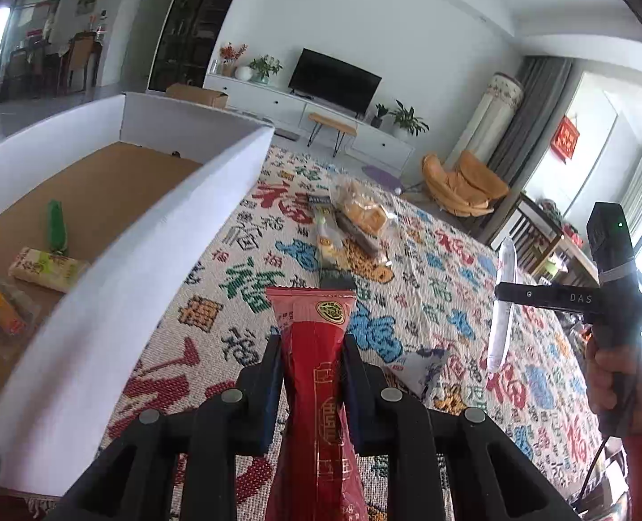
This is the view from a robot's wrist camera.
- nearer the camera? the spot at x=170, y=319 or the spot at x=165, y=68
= spot at x=170, y=319
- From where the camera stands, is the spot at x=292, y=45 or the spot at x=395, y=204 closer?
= spot at x=395, y=204
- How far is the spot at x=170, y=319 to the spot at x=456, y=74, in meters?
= 3.25
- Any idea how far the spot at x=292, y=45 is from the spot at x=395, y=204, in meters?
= 2.68
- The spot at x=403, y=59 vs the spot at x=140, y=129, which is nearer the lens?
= spot at x=140, y=129
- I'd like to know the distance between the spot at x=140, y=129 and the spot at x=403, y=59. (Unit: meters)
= 2.85
